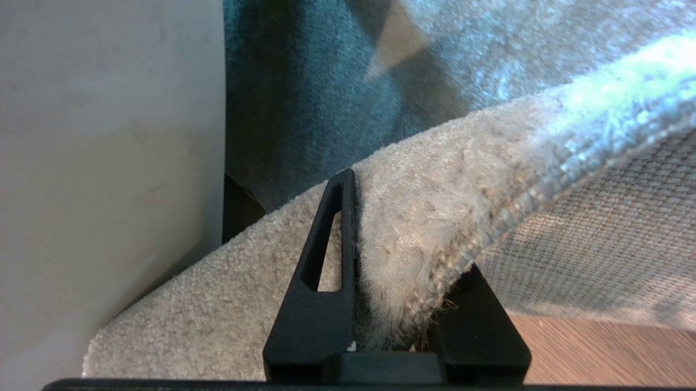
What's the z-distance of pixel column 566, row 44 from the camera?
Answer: 19.7 centimetres
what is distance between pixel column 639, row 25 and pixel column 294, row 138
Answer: 31.3 centimetres
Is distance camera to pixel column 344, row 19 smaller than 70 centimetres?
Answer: yes
